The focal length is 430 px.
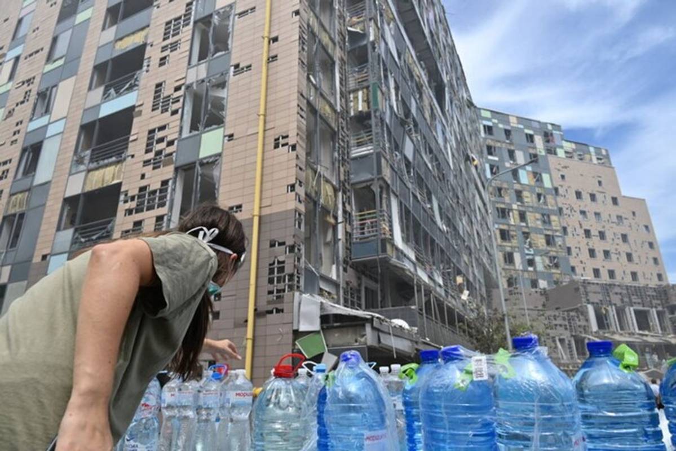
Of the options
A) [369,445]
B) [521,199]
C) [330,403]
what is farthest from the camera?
[521,199]

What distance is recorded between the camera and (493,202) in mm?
47594

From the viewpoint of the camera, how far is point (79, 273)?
1.52 metres

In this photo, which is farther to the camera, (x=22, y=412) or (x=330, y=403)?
(x=330, y=403)

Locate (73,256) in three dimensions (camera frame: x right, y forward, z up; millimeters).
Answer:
(-1102, 1793, -128)

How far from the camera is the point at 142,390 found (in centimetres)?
174

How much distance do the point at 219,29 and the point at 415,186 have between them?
30.4ft

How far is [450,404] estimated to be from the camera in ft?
6.97

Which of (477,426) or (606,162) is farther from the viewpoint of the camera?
(606,162)

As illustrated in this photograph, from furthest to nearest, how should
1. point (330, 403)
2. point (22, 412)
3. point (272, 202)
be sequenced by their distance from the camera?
point (272, 202), point (330, 403), point (22, 412)

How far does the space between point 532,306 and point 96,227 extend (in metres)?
36.0

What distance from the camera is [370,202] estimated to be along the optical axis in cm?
1509

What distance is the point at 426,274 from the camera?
53.2ft

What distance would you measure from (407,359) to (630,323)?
3773 centimetres

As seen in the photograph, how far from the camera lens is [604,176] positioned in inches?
2127

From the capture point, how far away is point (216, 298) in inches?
408

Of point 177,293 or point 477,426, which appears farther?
point 477,426

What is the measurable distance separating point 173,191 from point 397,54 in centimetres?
1191

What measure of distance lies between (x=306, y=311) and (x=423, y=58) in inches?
830

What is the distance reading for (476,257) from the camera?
29.6m

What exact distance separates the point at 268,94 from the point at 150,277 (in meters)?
11.6

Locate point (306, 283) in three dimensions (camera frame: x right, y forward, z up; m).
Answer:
(-0.75, 10.41, -1.41)

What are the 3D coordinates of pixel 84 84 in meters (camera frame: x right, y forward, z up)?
(-9.89, 16.86, 5.50)
